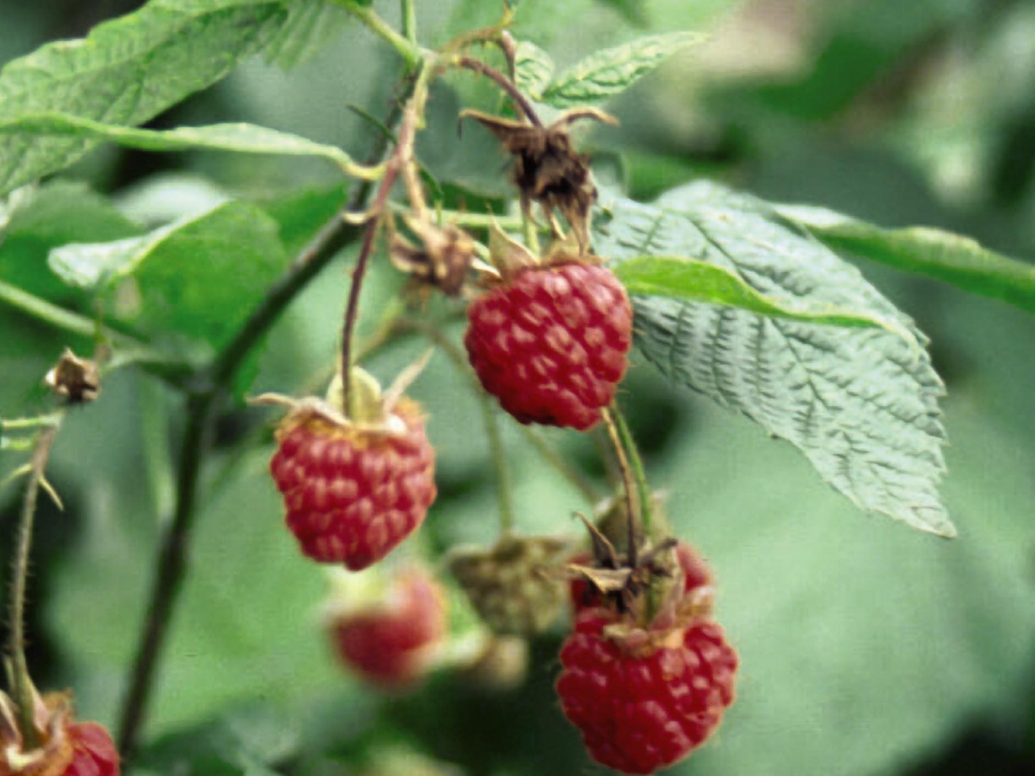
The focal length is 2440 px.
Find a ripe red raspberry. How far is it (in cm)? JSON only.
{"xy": [354, 478], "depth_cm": 23.1}
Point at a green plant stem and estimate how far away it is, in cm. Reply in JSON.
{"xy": [631, 482], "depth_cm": 24.4}
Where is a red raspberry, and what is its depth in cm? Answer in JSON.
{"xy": [644, 689], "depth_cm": 24.2}
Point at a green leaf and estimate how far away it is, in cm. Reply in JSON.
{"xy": [109, 87], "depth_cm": 21.9}
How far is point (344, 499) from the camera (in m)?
0.231
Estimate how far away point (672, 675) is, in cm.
24.3
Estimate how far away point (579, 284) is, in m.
0.220
